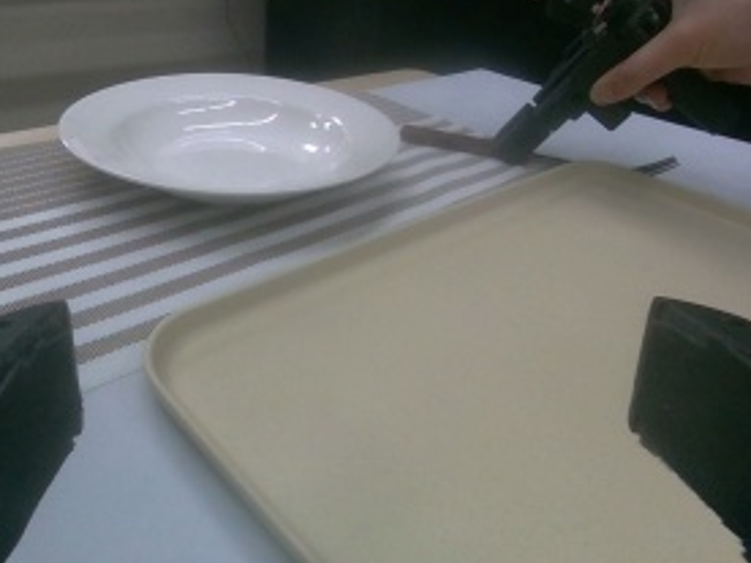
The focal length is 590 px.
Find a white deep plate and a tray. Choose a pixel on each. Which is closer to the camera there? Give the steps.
White deep plate: pixel (208, 137), depth ≈ 42.2 cm
Tray: pixel (395, 387), depth ≈ 23.2 cm
Compare the depths: 23.2 < 42.2
Answer: tray
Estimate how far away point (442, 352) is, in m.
0.252
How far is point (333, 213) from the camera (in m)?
0.357
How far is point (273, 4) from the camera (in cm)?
153.2
